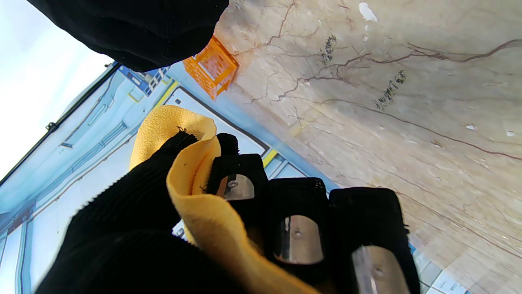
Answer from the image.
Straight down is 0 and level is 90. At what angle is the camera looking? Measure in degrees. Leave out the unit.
84

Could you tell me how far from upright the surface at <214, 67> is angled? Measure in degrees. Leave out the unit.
80

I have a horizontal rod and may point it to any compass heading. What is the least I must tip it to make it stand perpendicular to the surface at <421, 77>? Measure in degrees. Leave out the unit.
90

